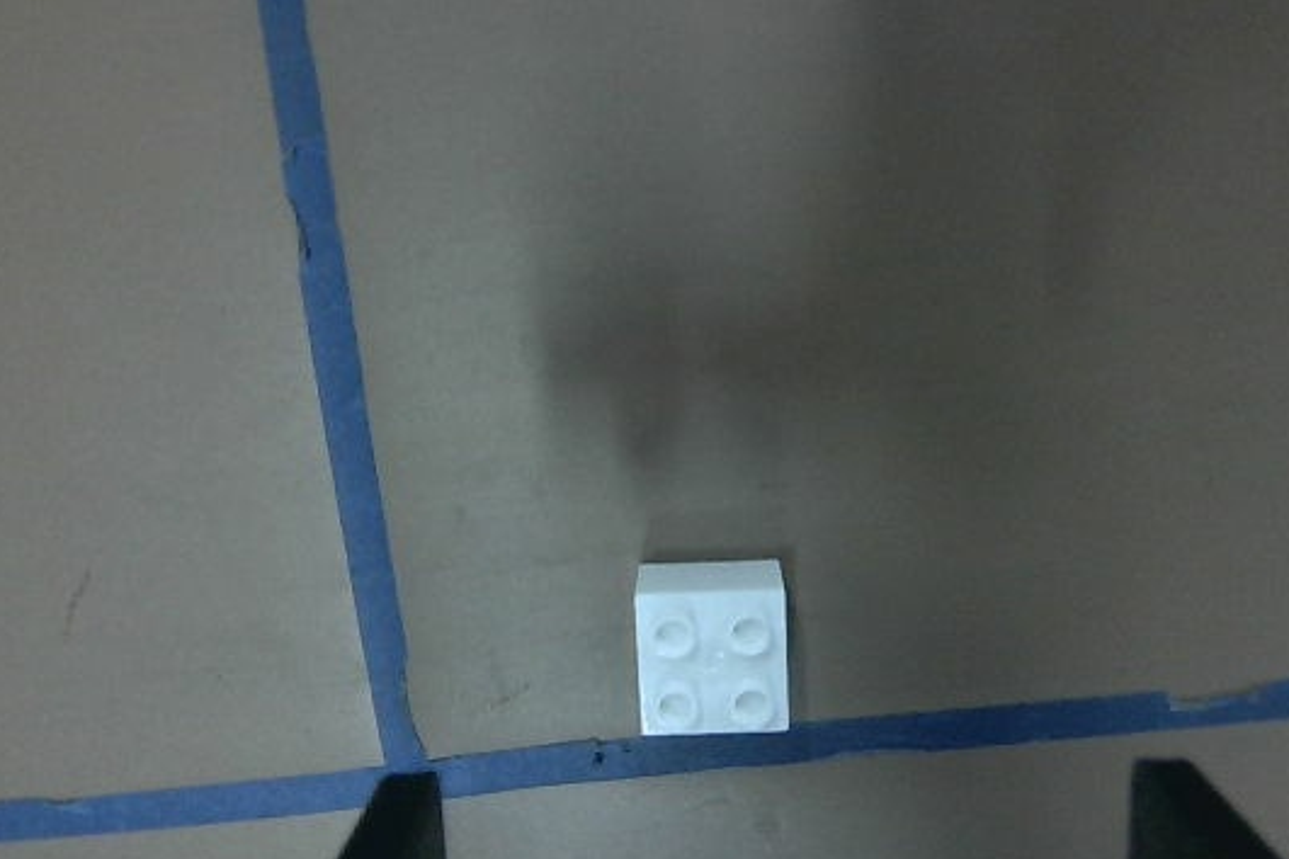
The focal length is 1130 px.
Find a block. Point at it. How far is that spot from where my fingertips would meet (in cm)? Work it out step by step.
Where the fingertips would meet: pixel (778, 791), depth ≈ 16.0 cm
Block: pixel (710, 615), depth ≈ 21.2 cm
Ahead = object depth − fingertip depth = 21.2 − 16.0 = 5.2 cm
Right of the fingertips ≈ -0.9 cm
Down from the fingertips ≈ -1.5 cm
Straight-line distance = √(ahead² + right² + down²) = √(5.2² + (-0.9)² + (-1.5)²) = 5.5 cm
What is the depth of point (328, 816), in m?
0.24
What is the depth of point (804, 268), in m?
0.21
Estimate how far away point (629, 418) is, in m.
0.22
